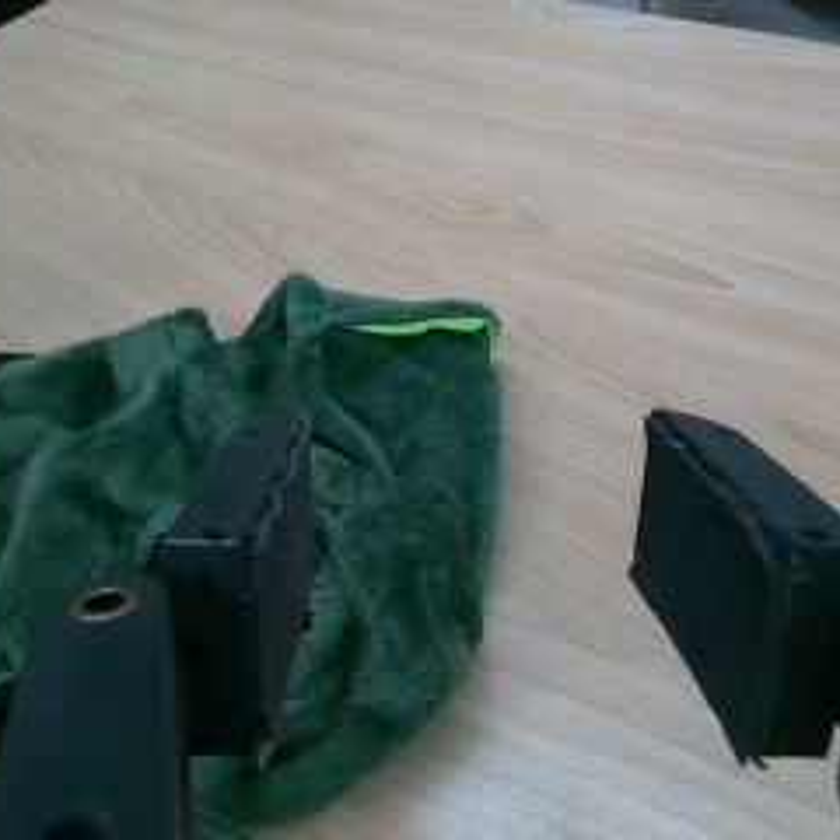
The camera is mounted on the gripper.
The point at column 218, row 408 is 1.8 cm above the table.
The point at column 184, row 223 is 0.0 cm above the table.
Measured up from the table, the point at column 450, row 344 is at 3.0 cm.
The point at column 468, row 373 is 2.8 cm above the table.
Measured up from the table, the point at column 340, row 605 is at 4.2 cm.
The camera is 18.9 cm above the table.
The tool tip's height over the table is 9.7 cm.
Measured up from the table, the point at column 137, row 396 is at 1.9 cm.
